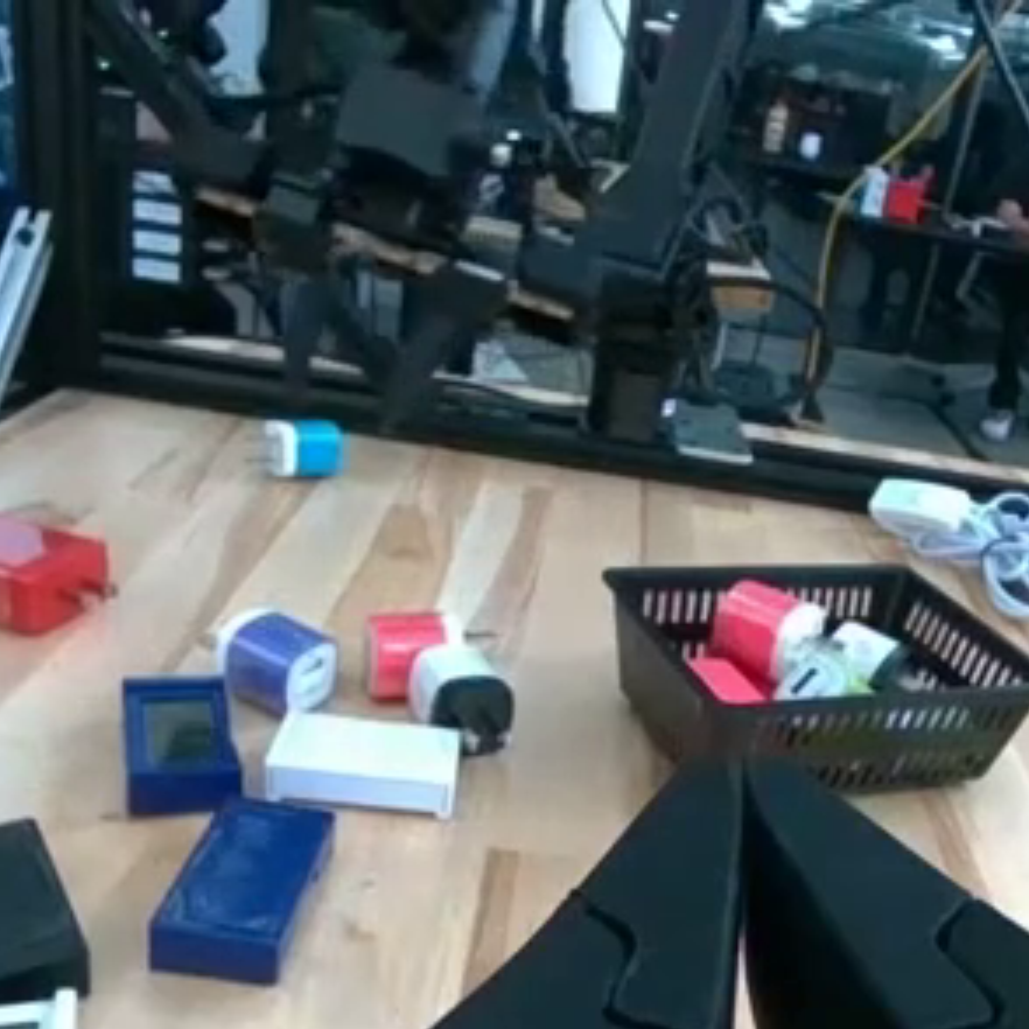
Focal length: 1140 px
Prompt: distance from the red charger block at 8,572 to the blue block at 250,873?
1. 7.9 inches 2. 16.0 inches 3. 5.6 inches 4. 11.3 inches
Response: 1.

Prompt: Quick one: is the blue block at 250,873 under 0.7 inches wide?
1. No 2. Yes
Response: 1.

